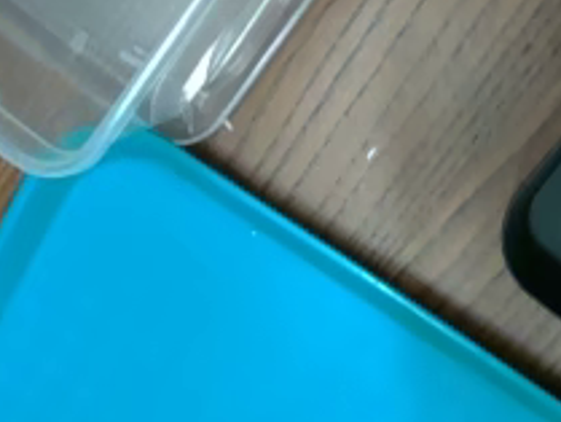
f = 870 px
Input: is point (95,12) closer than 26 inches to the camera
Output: yes
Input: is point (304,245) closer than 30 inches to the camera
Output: yes
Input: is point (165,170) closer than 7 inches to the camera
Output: no
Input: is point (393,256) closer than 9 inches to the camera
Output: no
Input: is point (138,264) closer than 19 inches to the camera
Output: yes
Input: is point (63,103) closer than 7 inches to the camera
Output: no
